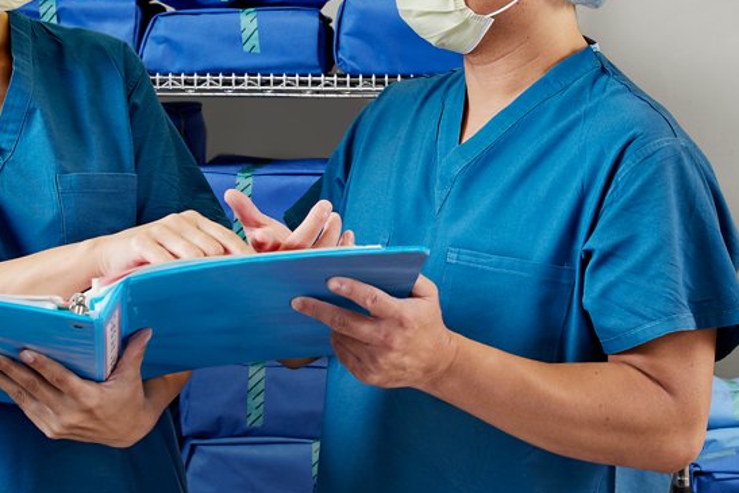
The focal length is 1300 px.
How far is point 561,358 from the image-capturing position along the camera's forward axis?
1.43m

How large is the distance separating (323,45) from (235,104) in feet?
1.54

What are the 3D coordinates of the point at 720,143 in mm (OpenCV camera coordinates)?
(740, -218, 2757)

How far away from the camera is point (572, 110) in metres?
1.48

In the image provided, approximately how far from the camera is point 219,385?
2416mm

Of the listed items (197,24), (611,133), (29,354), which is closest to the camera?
(29,354)

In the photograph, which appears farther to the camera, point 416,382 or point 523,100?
point 523,100

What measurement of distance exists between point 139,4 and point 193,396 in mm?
742

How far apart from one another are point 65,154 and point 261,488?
43.3 inches

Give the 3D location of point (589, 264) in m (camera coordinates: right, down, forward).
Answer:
(0.23, 0.02, 1.40)

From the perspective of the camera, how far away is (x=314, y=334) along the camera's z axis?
1264 mm

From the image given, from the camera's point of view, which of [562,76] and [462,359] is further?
[562,76]

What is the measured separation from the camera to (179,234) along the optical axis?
1.23 meters

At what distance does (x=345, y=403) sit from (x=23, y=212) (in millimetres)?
418

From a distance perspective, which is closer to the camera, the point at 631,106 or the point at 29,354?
the point at 29,354

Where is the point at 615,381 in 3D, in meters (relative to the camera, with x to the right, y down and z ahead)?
(0.25, 0.14, 1.34)

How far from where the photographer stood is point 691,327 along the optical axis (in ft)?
4.48

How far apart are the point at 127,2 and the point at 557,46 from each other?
1086 mm

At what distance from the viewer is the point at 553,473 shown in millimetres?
1415

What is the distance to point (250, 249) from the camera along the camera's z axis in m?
1.23

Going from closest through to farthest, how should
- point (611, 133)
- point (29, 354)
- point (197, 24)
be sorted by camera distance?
point (29, 354) → point (611, 133) → point (197, 24)

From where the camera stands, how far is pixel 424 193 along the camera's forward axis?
1517 millimetres

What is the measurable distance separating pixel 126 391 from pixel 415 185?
0.47m
